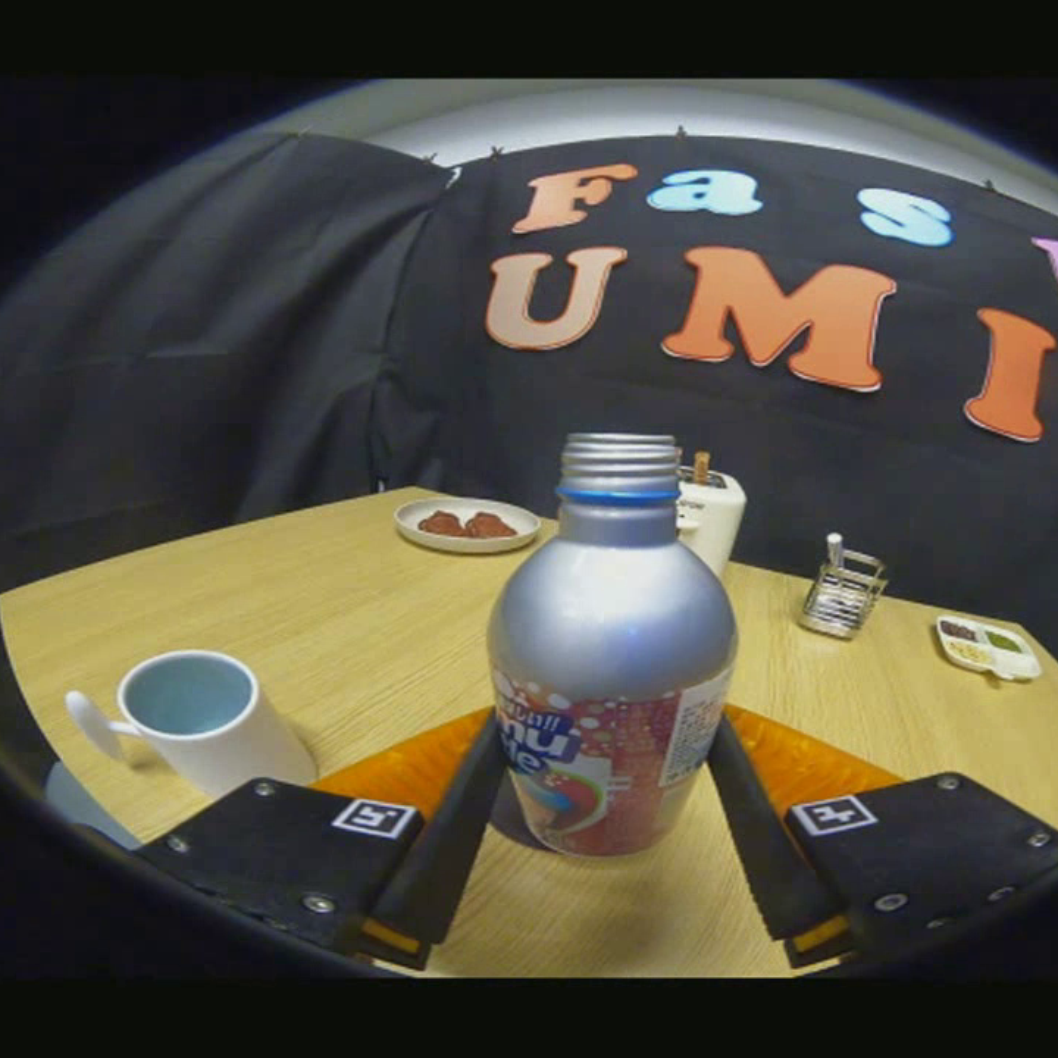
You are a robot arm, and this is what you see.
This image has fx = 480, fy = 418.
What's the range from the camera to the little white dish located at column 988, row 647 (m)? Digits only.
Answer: 0.468
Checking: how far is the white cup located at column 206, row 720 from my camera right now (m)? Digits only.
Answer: 0.169
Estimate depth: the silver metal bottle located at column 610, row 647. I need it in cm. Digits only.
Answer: 9.3
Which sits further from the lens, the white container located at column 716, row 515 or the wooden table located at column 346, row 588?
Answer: white container
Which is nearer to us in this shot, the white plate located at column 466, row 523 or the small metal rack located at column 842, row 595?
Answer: small metal rack
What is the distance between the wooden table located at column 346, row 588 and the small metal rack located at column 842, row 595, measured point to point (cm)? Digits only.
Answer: 53.5
